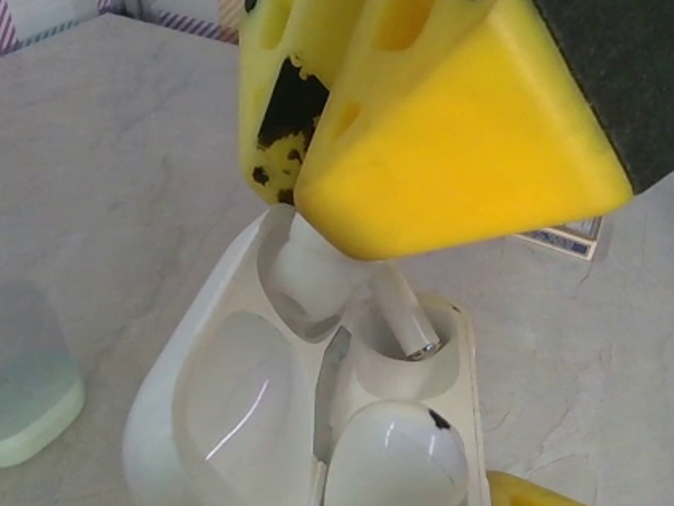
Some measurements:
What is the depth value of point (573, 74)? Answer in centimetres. Looks like 6.5 centimetres.
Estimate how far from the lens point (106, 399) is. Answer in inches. Roughly 13.2 inches from the viewpoint.
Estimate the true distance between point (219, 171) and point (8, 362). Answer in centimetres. Approximately 22.3 centimetres.
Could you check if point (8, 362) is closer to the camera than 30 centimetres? nope
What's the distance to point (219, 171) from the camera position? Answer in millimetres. I'd estimate 518 millimetres.
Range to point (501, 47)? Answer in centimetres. It's about 6.2 centimetres away.
